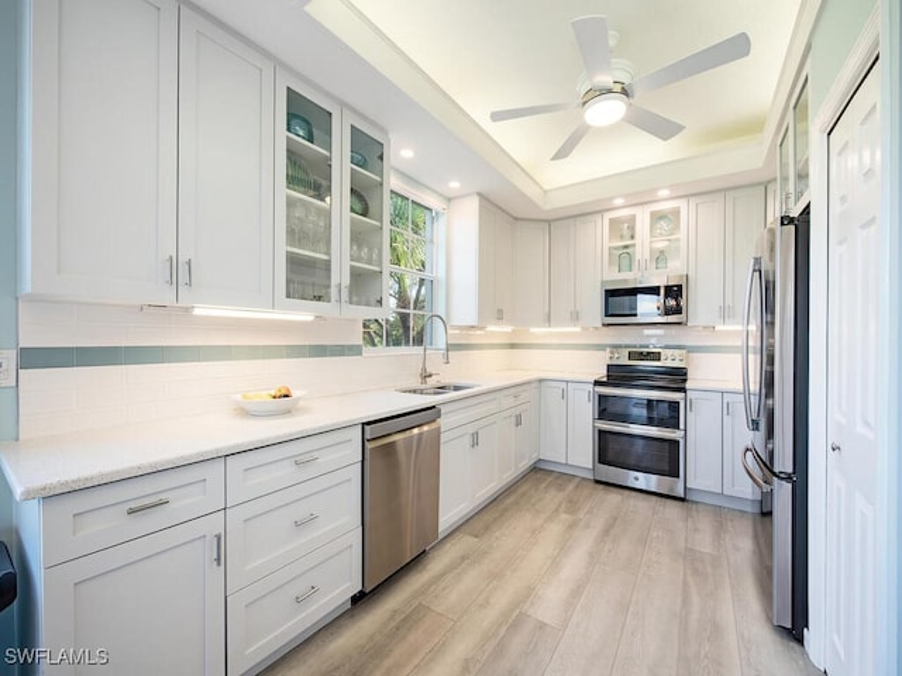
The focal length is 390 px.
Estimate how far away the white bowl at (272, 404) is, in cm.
175.2
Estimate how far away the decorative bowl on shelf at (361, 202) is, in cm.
230.1
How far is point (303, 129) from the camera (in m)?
1.958
